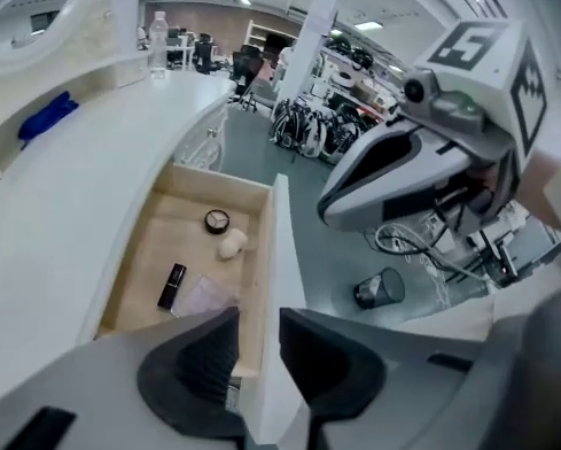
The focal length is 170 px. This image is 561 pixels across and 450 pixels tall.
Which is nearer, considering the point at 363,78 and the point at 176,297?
the point at 176,297

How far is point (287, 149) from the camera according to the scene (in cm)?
197.1

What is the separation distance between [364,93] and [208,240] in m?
2.929

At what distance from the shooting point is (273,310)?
0.627 ft

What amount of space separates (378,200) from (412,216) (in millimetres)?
27

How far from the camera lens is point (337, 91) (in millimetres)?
2086

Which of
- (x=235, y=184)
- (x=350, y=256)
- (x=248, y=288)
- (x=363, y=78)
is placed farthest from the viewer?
(x=363, y=78)

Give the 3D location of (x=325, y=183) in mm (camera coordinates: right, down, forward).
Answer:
(484, -446, 1828)

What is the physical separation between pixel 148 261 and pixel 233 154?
5.112 ft

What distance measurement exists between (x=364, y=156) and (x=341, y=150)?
213.9cm

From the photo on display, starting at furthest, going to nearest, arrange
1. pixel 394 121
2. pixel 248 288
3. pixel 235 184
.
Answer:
pixel 235 184, pixel 248 288, pixel 394 121

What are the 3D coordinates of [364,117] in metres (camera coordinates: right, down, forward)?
(1.417, -1.739, 2.491)

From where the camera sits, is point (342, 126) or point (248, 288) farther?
point (342, 126)

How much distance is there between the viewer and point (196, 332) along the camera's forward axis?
2.43 inches

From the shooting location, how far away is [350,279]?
1.250 metres

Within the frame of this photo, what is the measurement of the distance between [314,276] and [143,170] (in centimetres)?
113.8

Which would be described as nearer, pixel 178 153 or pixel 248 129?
pixel 178 153

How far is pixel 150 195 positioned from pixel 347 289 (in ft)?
4.196

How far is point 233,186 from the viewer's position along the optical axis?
1.089ft

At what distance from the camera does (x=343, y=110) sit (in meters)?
2.426

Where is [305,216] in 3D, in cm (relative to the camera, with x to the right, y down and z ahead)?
(20.9, -7.1, 143.3)

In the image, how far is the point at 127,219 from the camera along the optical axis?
0.483ft

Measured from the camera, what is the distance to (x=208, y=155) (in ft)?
1.697
